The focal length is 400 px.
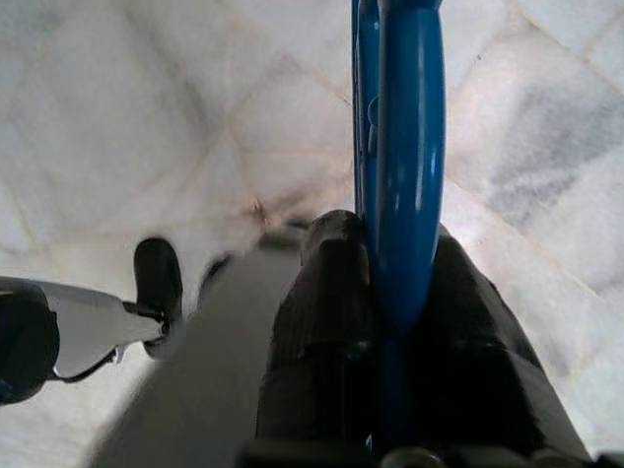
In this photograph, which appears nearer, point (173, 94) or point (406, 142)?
point (406, 142)

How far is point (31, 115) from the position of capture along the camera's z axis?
625 mm

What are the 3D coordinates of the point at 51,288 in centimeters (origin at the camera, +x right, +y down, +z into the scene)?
(-24.1, 5.0, 37.1)

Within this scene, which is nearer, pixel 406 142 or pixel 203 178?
pixel 406 142

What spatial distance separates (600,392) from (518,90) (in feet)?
1.600

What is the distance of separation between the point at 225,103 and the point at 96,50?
0.714ft

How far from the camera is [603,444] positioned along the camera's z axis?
0.633 m

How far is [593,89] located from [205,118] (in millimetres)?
599

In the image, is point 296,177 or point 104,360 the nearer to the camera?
point 104,360

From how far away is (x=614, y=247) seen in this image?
619mm

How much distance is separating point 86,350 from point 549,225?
2.108 feet

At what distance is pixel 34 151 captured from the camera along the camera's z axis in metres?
0.628

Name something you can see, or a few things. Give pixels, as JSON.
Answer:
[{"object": "blue hanger", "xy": [402, 145]}]

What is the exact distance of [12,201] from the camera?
634 millimetres

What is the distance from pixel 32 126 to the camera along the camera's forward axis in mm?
626

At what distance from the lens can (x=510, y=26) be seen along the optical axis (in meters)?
0.608

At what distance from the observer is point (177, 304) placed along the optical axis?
1.990 feet

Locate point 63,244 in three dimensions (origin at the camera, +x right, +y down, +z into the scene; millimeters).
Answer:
(-393, 17, 634)
